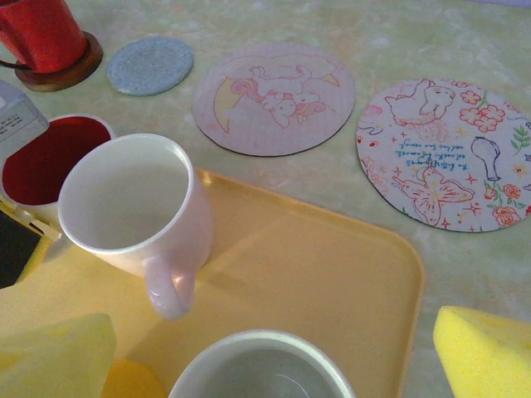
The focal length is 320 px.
> Tool tip moves 10 centimetres along its heading. Still short of the pale cup at (262, 364) afterwards?
nope
> How far off is the red-lined cup at (48, 157) from the hand's fingertips in cm? A rough figure will do.
about 26 centimetres
> What is the two-direction offset between the gripper axis and the pale cup at (262, 364) in cm? A rough figure will do.
left by 0 centimetres, down by 7 centimetres
